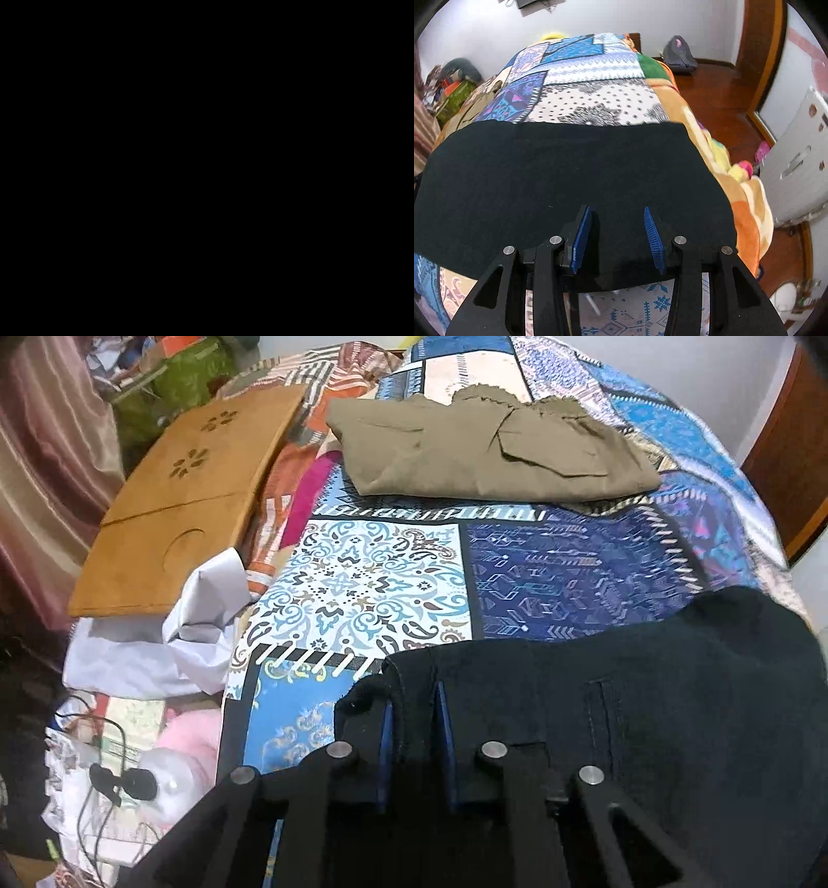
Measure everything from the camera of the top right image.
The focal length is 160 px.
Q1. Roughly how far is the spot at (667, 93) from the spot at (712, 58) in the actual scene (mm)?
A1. About 1959 millimetres apart.

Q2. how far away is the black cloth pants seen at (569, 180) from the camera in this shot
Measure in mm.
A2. 143 millimetres.

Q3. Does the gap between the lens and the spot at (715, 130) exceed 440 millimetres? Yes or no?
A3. Yes

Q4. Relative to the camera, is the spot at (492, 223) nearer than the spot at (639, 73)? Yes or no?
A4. Yes

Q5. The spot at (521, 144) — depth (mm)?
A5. It's about 161 millimetres away.

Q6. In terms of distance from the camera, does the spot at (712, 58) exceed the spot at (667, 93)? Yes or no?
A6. Yes

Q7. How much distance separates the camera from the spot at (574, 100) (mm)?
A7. The depth is 272 millimetres.

